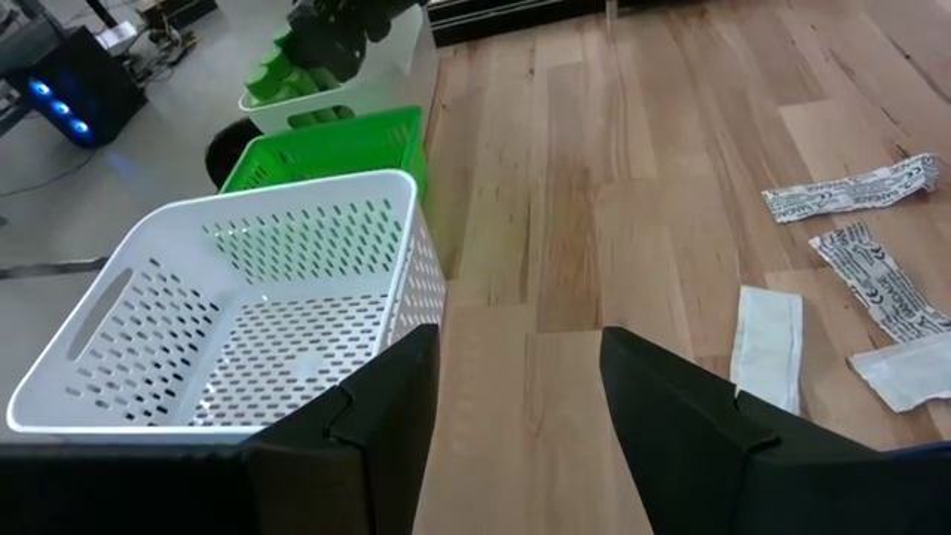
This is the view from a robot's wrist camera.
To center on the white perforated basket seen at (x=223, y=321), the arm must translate left.
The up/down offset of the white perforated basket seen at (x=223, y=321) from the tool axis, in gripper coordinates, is 3.8 in down.
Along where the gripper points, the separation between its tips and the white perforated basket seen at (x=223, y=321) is 8.4 in.
